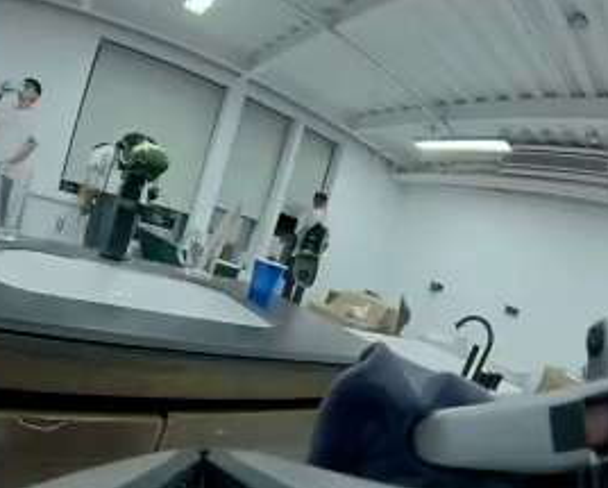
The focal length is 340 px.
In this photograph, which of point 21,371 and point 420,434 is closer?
point 420,434

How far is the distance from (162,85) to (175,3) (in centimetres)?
94.7

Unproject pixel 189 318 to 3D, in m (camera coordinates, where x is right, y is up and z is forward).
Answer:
(-0.132, -0.088, 0.380)

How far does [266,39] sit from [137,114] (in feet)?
5.317

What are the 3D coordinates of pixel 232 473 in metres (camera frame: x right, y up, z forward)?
(-0.016, -0.063, 0.081)

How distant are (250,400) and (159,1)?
3825 mm

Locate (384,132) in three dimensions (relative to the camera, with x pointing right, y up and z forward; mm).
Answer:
(1150, 1538, 4923)

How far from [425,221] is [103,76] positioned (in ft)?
15.518

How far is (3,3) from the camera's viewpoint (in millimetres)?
2232

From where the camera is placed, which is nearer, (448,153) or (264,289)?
(264,289)

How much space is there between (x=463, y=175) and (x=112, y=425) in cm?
524.7

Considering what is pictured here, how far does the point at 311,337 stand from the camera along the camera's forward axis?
0.511 metres

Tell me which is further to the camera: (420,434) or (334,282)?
(334,282)

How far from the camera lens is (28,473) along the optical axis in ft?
0.689

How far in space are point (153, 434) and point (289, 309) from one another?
406mm

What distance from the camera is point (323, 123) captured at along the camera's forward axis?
493.0 centimetres

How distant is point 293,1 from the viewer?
2517mm

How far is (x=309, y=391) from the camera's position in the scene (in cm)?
43.5

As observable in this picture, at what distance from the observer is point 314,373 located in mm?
433

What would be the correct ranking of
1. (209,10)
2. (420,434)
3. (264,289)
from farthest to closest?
1. (209,10)
2. (264,289)
3. (420,434)

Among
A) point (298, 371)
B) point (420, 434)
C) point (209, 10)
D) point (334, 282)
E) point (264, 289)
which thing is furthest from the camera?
point (334, 282)

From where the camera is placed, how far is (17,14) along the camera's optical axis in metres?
2.353

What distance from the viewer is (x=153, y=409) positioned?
0.994 ft
